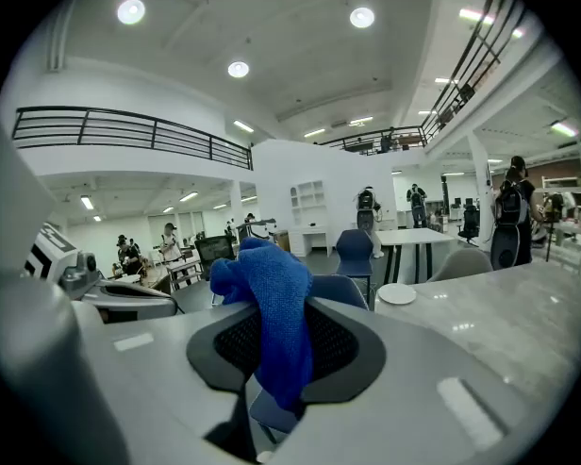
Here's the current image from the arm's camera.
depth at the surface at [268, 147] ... 4.07 m.
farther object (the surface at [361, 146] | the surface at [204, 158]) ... The surface at [361, 146].
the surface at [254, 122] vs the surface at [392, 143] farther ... The surface at [254, 122].
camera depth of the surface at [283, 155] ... 3.88 m.
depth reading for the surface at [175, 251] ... 2.84 m.
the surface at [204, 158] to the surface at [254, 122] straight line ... 3.15 m.
